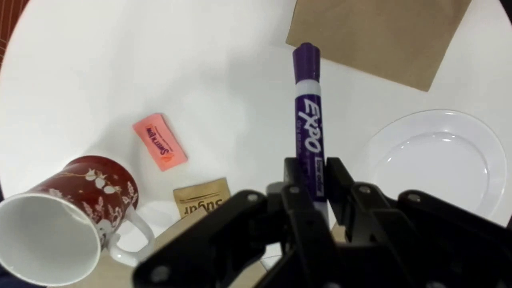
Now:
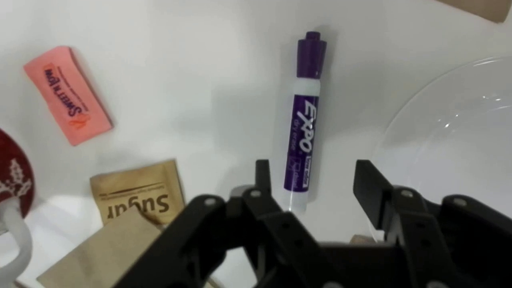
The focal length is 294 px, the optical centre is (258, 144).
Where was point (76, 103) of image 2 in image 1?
[165, 147]
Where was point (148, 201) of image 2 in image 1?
[210, 203]
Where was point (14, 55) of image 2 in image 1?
[127, 119]
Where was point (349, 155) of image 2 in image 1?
hidden
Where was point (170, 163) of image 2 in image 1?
[222, 180]
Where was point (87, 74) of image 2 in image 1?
[171, 129]
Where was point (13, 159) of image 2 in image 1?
[128, 181]
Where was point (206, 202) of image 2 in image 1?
on the gripper
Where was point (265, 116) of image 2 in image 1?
[281, 150]
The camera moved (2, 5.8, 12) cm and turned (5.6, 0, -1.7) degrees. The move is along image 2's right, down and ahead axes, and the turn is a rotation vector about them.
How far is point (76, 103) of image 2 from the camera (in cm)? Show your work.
Match in image 1: (165, 147)
Lens distortion: small
Without the rotation = (165, 147) rotated by (-5.6, 0, 1.7) degrees = (164, 173)
Parallax in x = 164 - 76 = 88 px
Pixels from centre = 164 - 258 = -94 px
Depth = (focal length * move right - pixels from centre * move ahead) / parallax = (294 * 2 - (-94) * 12) / 88 = (588 - (-1128)) / 88 = 1716 / 88 = 19.5 cm
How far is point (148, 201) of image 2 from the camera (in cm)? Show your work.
Match in image 1: (210, 203)
Lens distortion: small
Without the rotation = (210, 203) rotated by (-5.6, 0, 1.7) degrees = (207, 232)
Parallax in x = 207 - 148 = 59 px
Pixels from centre = 207 - 258 = -51 px
Depth = (focal length * move right - pixels from centre * move ahead) / parallax = (294 * 2 - (-51) * 12) / 59 = (588 - (-612)) / 59 = 1200 / 59 = 20.3 cm
